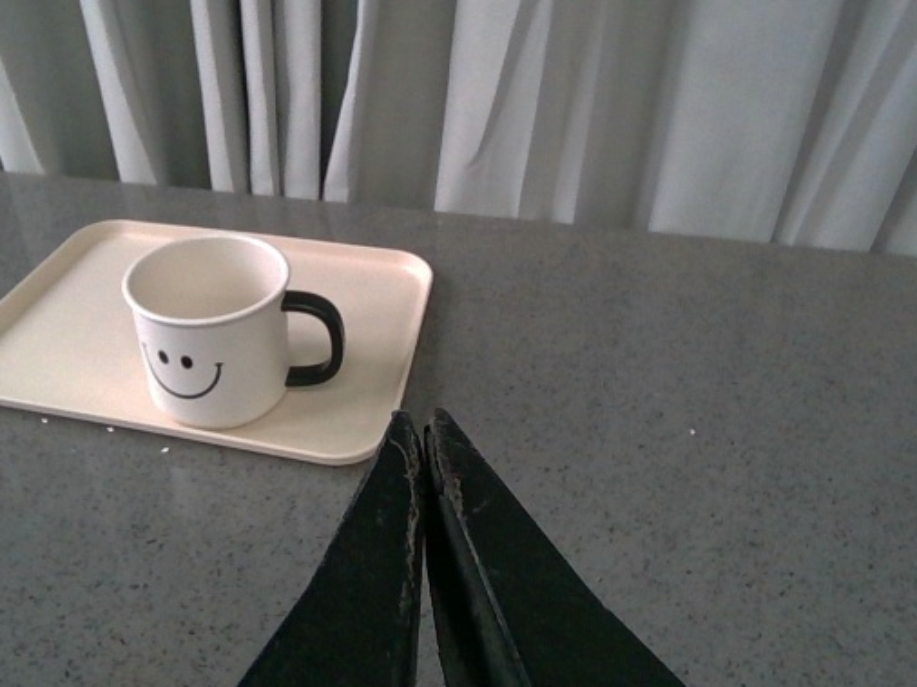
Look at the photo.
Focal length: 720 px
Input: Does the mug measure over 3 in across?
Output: Yes
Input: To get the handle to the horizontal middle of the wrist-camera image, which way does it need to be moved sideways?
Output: right
